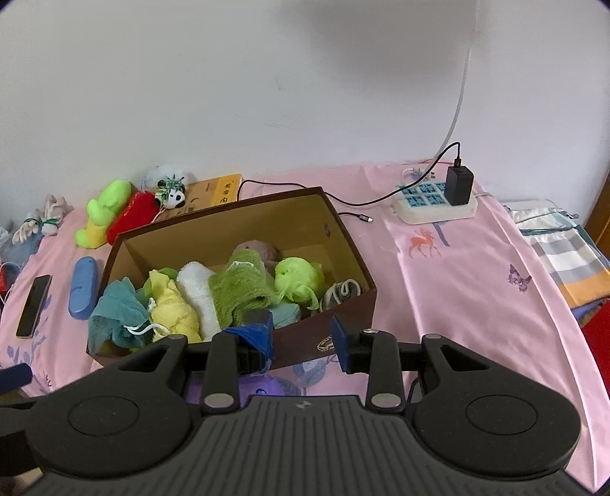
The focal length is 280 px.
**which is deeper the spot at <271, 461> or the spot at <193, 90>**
Probably the spot at <193, 90>.

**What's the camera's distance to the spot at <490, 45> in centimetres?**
Its depth is about 43.5 cm.

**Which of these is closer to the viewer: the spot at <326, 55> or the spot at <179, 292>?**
I'd say the spot at <179, 292>.

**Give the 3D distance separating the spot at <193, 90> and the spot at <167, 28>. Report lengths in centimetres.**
The distance is about 16.0 cm.

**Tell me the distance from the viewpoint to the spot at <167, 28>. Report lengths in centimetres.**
The camera is 39.0 cm from the spot at <167, 28>.

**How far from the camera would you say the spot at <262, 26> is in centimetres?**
Estimated at 42.4 cm.

